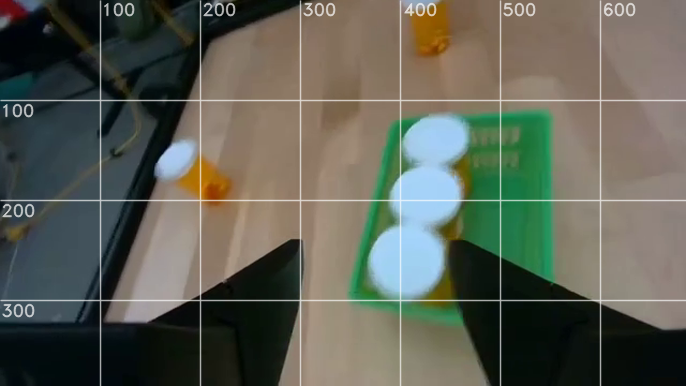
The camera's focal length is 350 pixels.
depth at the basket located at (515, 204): 266 millimetres
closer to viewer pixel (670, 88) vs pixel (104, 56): Pixel (670, 88)
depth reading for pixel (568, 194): 255 millimetres
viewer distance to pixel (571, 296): 67 millimetres
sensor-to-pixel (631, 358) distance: 44 millimetres
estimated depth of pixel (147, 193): 446 millimetres
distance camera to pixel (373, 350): 249 millimetres
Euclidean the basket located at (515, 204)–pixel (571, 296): 217 millimetres
